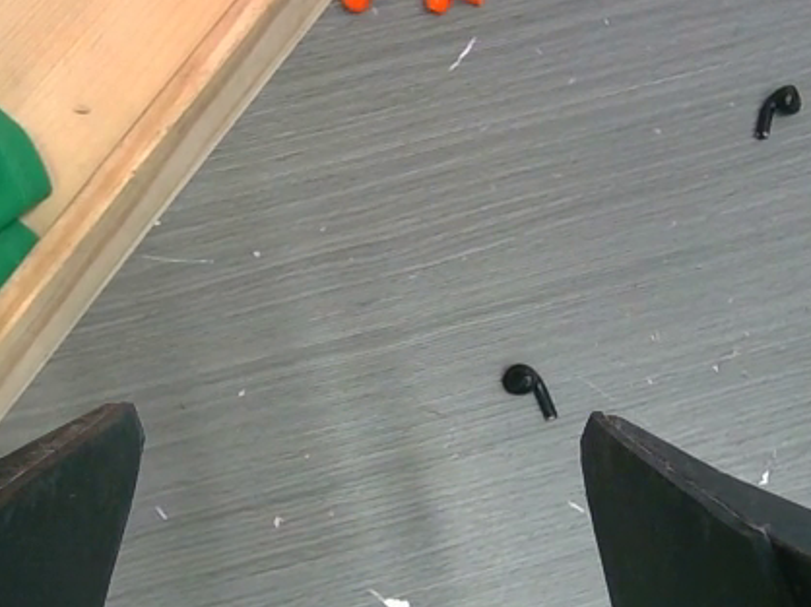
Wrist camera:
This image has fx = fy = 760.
The off-center distance of the wooden tray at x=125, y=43 from the gripper centerline is 13.3 cm left.
I need to move sideways to line up with the black earbud at x=520, y=381, and the move is 7.6 cm right.
The fingertips would draw even with the wooden tray after a forward move of 30.7 cm.
Ignoring sideways offset, the black earbud at x=520, y=381 is ahead of the fingertips along the approach axis by 13.9 cm.
